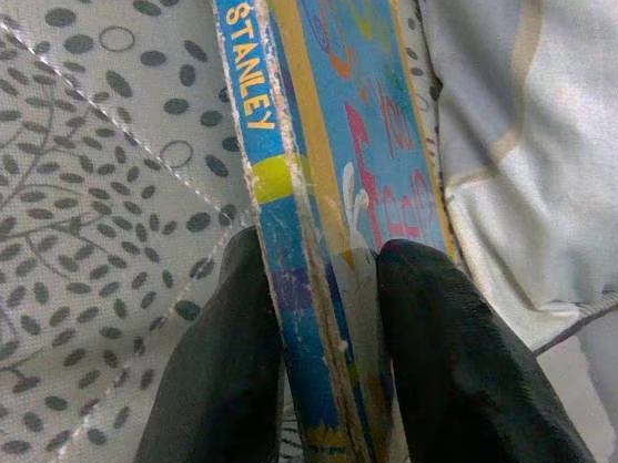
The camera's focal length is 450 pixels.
the spot at (x=614, y=261) distance from lens (millimeters):
194
the spot at (x=247, y=434) depth value (millimeters):
60
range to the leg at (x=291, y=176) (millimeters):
Not in frame
